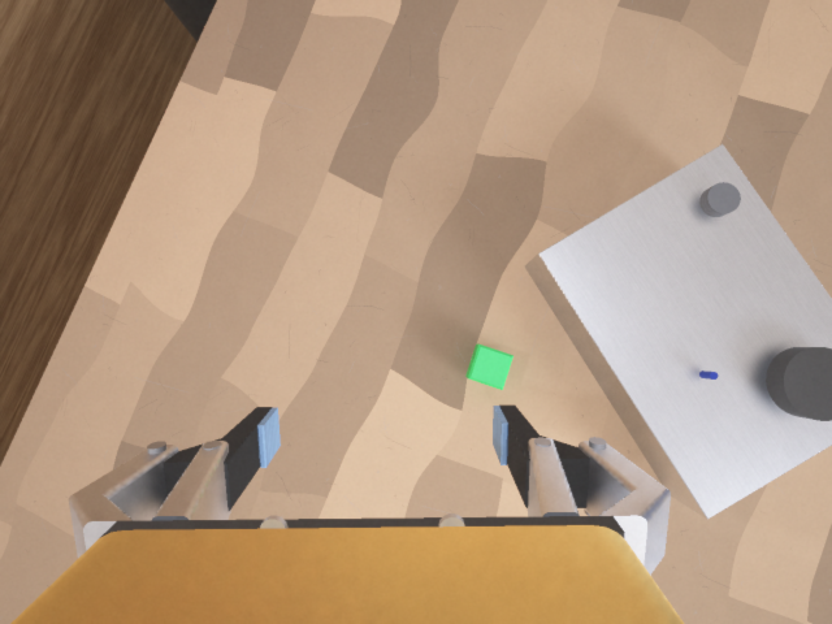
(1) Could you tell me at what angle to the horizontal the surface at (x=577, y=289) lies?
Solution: ~0°
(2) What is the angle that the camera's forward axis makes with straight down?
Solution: ~5°
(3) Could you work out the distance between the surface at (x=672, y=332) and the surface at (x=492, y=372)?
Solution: ~105 mm
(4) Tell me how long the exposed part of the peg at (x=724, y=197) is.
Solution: ~7 mm
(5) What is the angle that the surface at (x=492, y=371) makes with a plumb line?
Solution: ~90°
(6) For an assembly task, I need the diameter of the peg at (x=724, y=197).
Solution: ~18 mm
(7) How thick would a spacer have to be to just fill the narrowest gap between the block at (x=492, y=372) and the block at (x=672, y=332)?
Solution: ~41 mm
